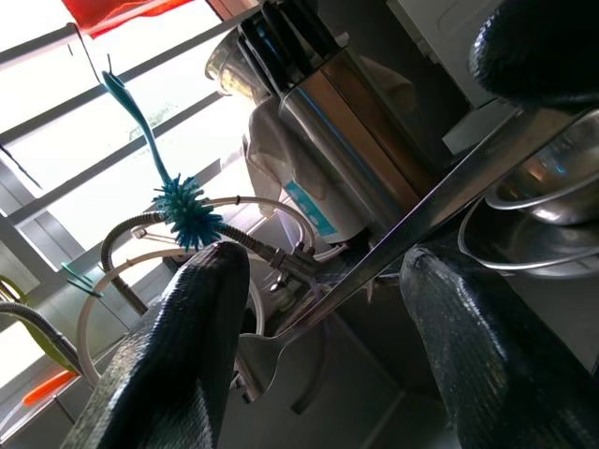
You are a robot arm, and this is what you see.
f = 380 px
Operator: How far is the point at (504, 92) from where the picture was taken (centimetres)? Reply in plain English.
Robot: From the viewpoint of this photo, the point at (504, 92) is 7.2 cm away.
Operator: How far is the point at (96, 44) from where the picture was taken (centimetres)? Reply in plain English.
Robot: The estimated depth of the point at (96, 44) from the camera is 62.4 cm.
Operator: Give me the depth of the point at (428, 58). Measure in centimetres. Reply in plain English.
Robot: From the lens, the point at (428, 58) is about 70.2 cm away.
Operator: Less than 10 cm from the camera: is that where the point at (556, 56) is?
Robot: yes
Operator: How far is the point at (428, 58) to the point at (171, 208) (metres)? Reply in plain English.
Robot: The real-world distance between the point at (428, 58) and the point at (171, 208) is approximately 0.564 m.
